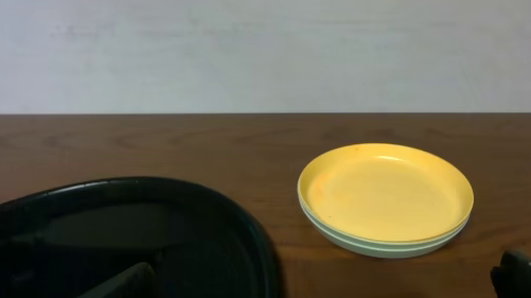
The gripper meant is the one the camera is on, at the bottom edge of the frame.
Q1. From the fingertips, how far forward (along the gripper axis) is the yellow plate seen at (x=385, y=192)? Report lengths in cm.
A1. The yellow plate seen at (x=385, y=192) is 27.6 centimetres ahead.

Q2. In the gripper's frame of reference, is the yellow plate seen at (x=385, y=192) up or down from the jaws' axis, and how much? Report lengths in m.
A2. The gripper's vertical error to the yellow plate seen at (x=385, y=192), expressed in its own frame, is 0.130 metres down.

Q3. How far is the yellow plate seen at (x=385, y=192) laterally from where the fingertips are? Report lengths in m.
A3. My estimate is 0.077 metres to the right.

